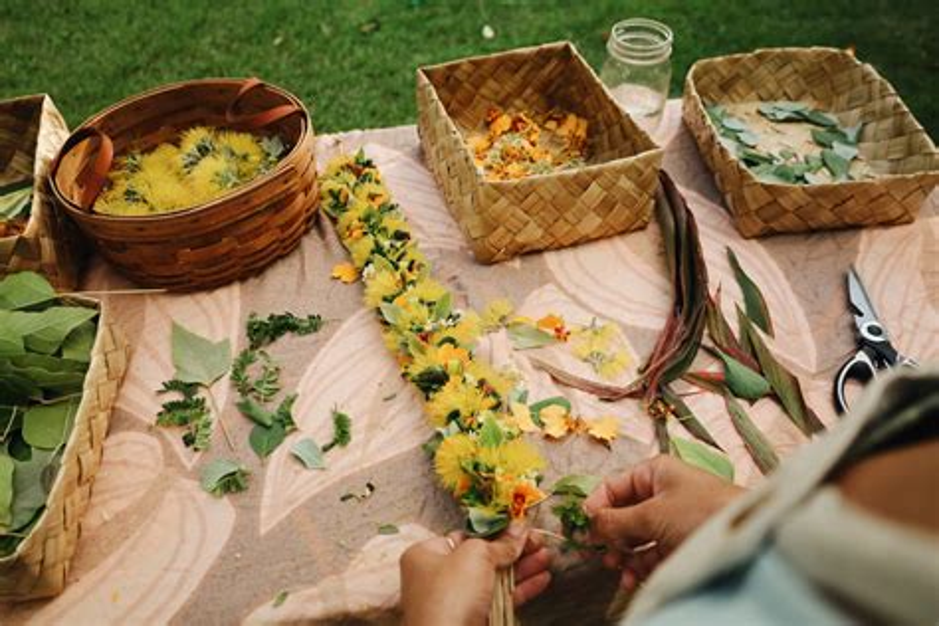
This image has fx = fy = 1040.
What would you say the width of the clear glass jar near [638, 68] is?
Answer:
3.2 in
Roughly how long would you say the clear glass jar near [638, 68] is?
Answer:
5.0 in
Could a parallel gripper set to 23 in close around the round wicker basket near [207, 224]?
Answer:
yes
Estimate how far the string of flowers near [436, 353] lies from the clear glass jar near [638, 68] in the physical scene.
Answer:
18.5 in
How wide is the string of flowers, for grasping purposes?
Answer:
3.2 in
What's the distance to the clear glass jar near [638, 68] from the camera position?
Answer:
47.6 in
